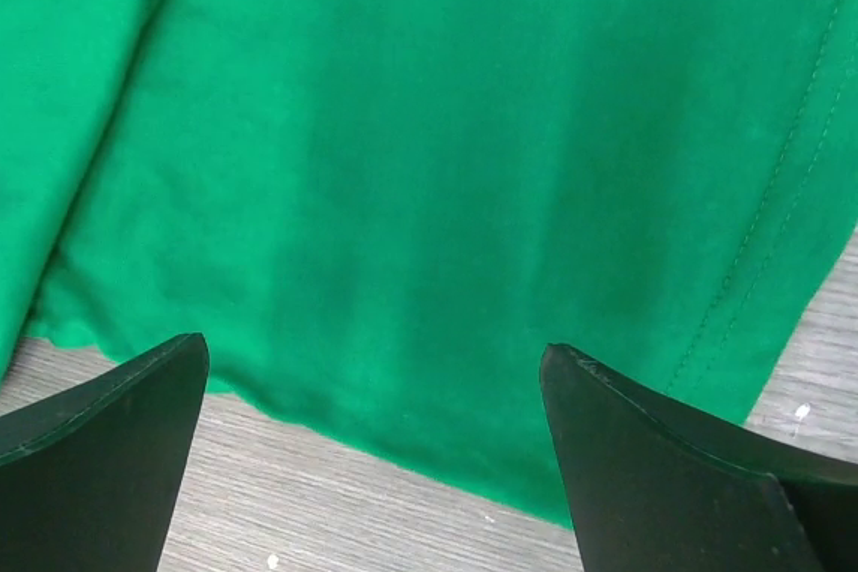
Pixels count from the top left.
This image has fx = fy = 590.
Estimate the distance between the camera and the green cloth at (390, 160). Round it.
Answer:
17 centimetres
